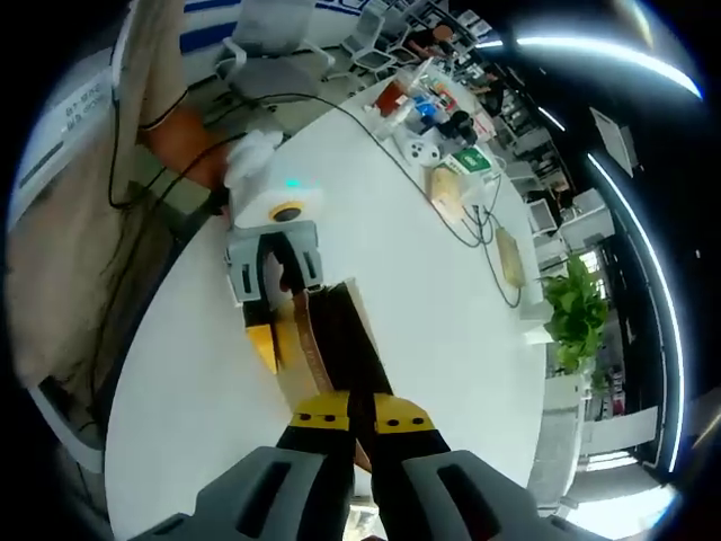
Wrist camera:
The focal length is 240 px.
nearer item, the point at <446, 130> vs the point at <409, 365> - the point at <409, 365>
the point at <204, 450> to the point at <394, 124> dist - 63.2 cm
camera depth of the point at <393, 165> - 49.3 cm
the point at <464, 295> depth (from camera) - 49.9 cm
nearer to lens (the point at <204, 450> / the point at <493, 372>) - the point at <204, 450>
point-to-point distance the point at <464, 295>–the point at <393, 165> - 33.0 cm
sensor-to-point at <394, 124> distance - 44.7 cm
